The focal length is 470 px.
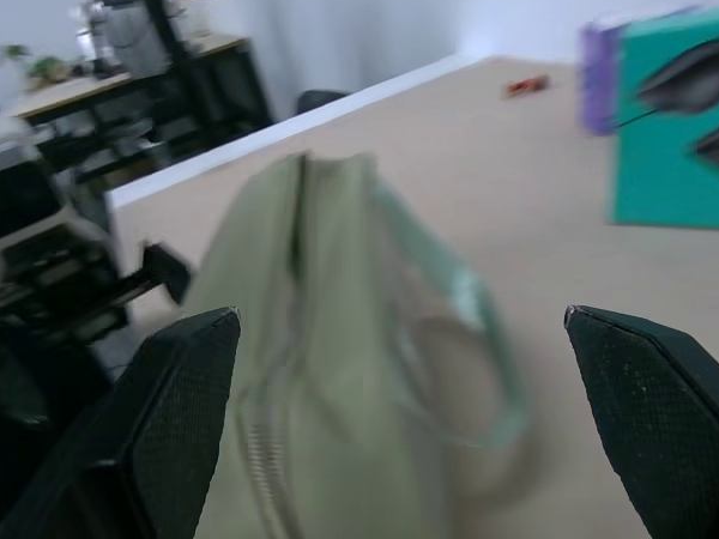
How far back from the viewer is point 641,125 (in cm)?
35.7

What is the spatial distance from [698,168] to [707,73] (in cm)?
7.0

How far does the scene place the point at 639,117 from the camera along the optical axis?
355 millimetres

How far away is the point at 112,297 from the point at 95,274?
0.66 inches

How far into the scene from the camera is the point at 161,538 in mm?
62

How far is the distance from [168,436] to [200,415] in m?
0.01

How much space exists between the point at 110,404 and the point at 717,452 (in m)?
0.08

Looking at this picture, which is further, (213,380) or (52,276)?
(52,276)

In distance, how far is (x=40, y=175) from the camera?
21.9 cm

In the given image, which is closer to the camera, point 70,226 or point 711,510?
point 711,510

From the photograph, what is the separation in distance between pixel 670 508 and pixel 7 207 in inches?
10.25

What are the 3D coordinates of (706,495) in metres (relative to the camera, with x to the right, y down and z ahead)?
(0.046, 0.030, 0.062)

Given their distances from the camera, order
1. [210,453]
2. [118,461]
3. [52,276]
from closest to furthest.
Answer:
[118,461], [210,453], [52,276]

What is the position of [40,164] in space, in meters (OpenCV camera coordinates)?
(-0.151, -0.050, 0.219)

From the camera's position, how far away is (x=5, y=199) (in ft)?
0.69

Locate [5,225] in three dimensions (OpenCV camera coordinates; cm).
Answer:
(-16.4, -2.0, 21.5)

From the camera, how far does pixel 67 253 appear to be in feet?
0.78

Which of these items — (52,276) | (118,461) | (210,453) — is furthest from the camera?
(52,276)

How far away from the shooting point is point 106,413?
0.200 ft

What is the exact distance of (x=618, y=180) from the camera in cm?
38.7

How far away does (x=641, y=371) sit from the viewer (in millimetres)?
75

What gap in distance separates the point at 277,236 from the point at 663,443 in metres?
0.19
